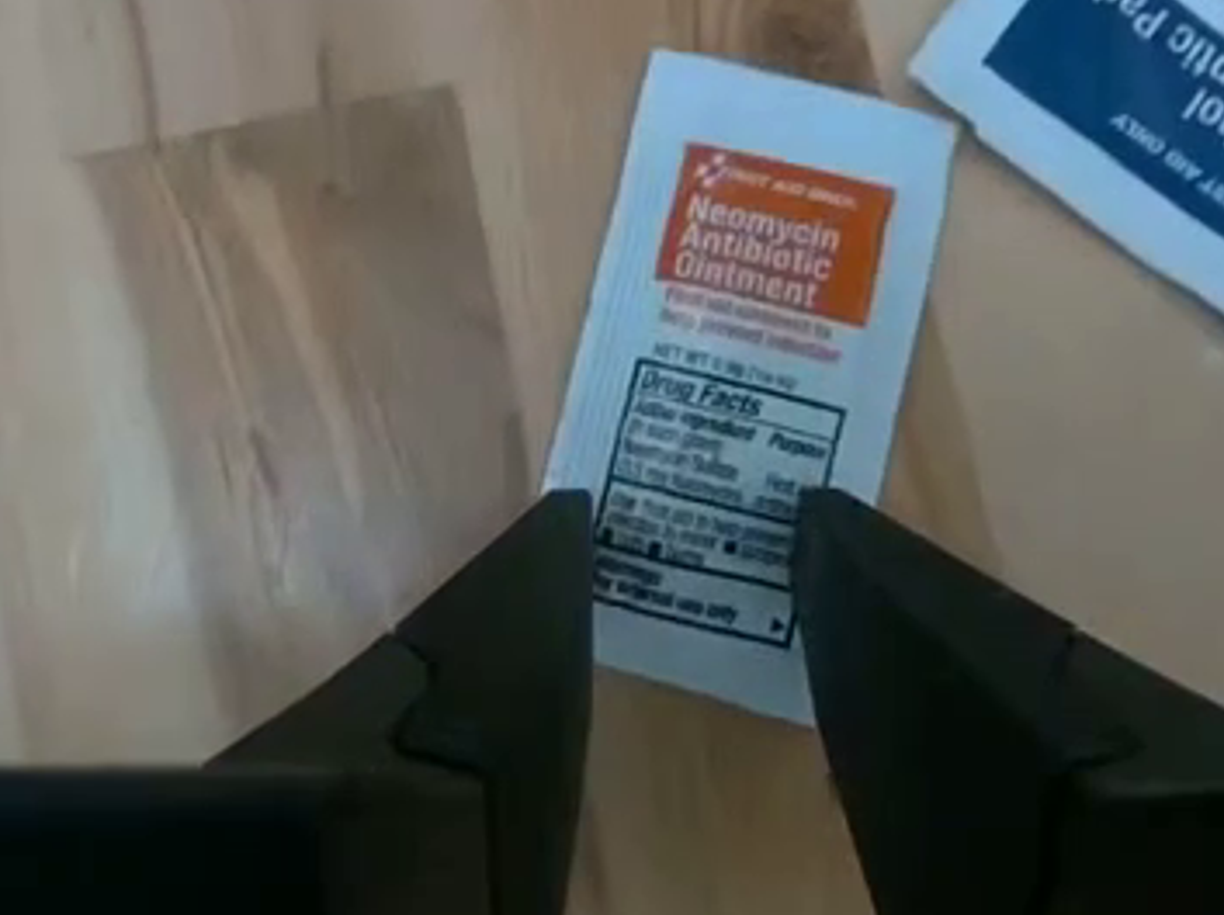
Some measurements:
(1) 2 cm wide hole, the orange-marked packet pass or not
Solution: no
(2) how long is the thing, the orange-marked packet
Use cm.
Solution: 5.8 cm
